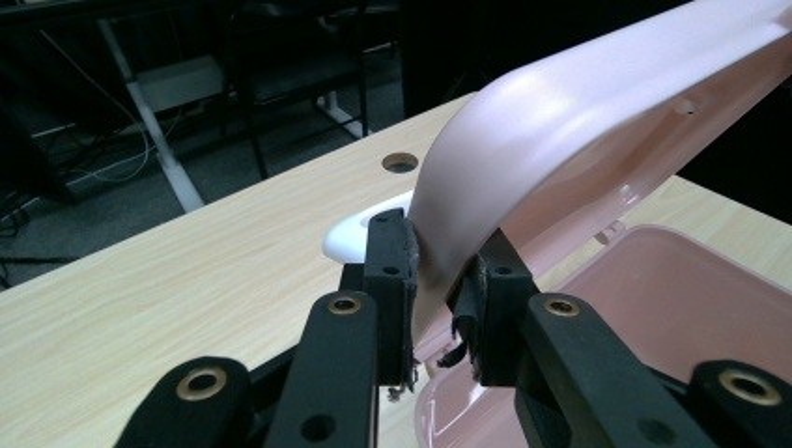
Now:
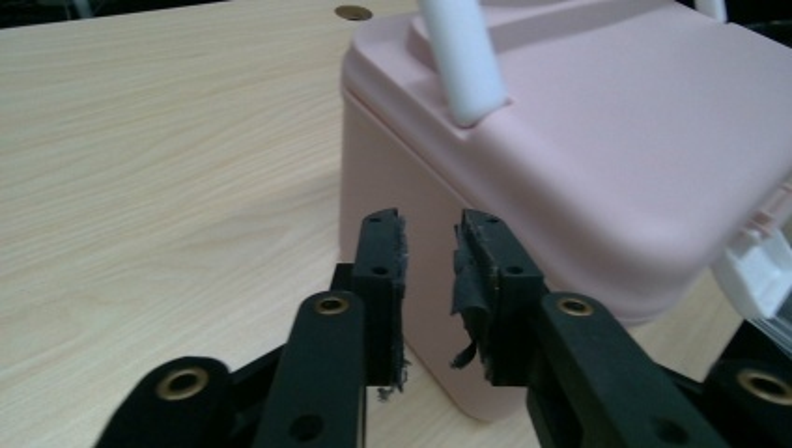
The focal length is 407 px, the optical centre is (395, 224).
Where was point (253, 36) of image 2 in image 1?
[311, 213]
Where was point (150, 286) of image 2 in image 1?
out of view
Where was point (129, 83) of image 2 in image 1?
[209, 294]
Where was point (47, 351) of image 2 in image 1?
out of view
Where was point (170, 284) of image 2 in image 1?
out of view
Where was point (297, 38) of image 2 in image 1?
[352, 207]
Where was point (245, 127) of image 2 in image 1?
hidden
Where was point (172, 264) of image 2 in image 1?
out of view
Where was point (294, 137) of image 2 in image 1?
hidden
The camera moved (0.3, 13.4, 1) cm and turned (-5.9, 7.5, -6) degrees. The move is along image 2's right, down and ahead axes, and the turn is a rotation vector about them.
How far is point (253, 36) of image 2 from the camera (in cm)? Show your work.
In image 1: (311, 213)
Lens distortion: small
With the camera's turn undone = (311, 213) rotated by (5.9, -7.5, 6) degrees = (257, 158)
Shift in y = 158 − 36 = 122 px
Pixels from centre = 158 − 224 = -66 px
Depth = (focal length × move down − pixels from centre × move ahead) ÷ shift = (407 × 13.4 − (-66) × 1) ÷ 122 = (5453.8 − (-66)) ÷ 122 = 5519.8 ÷ 122 = 45.2 cm
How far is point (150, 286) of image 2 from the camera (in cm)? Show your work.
In image 1: out of view, so can't triangulate
Depth ≈ 23.7 cm
